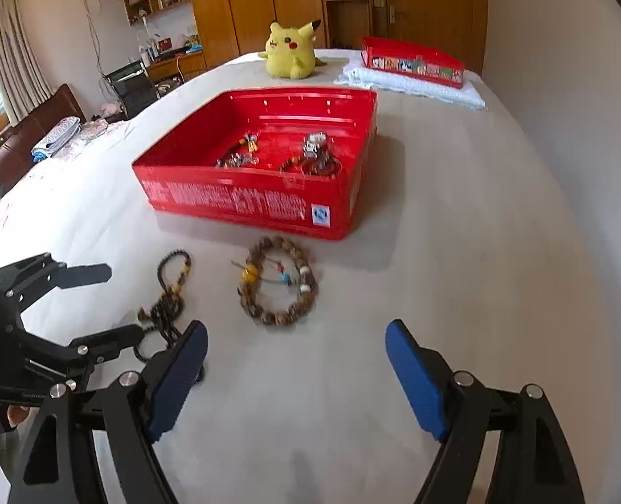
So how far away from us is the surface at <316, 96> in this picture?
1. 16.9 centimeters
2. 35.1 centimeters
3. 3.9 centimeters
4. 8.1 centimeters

2. 35.1 centimeters

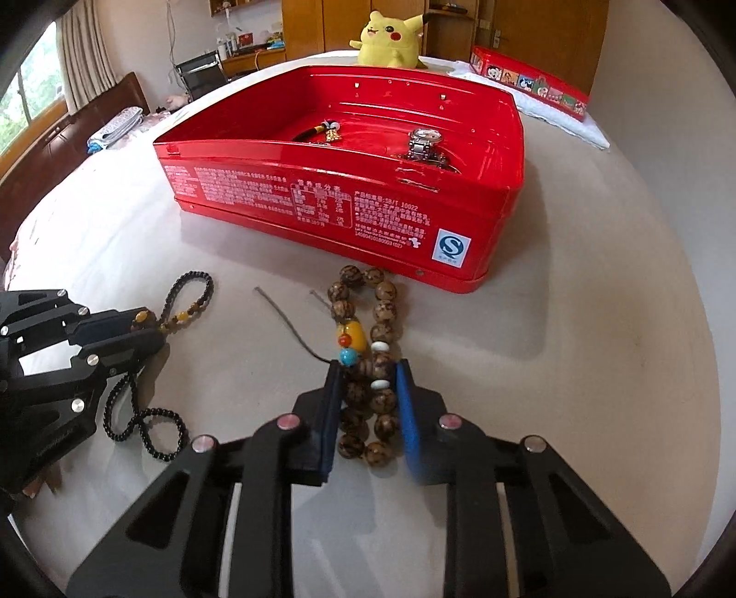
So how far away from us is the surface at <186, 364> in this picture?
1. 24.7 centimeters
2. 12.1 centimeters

2. 12.1 centimeters

